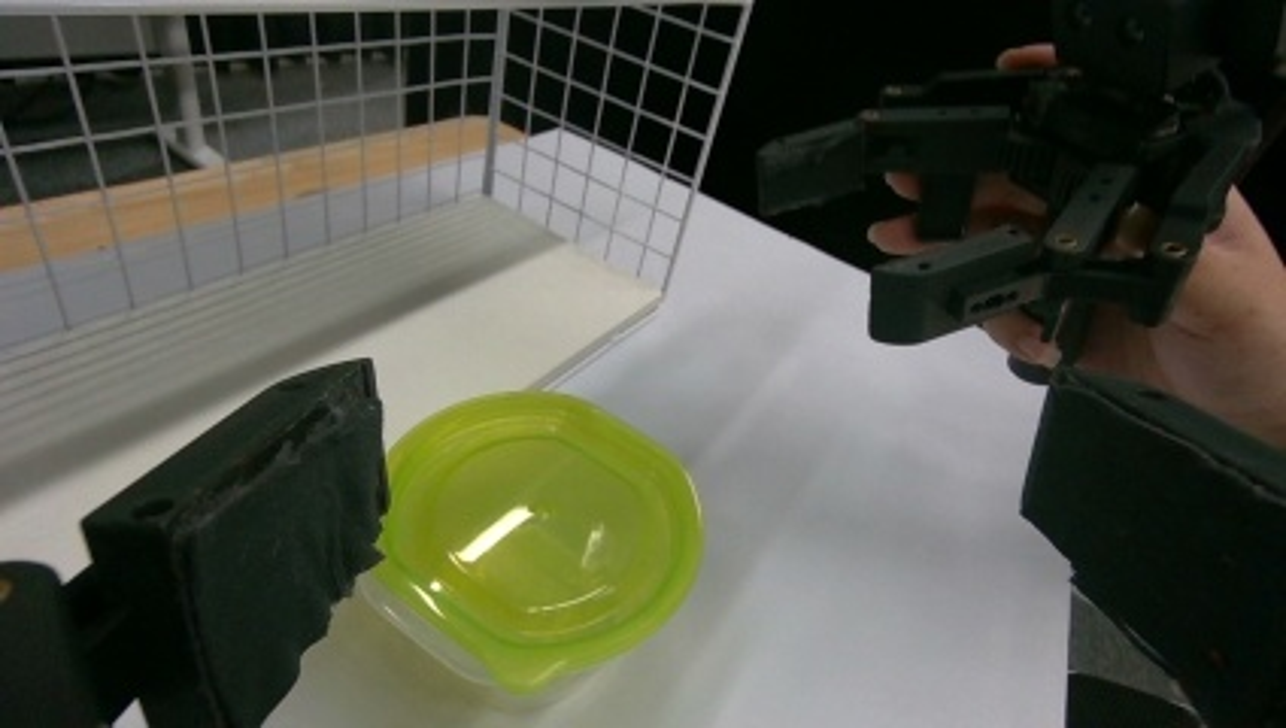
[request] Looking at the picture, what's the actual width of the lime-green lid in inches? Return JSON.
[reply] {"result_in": 4.0}
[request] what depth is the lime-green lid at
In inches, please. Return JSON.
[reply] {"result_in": 8.1}
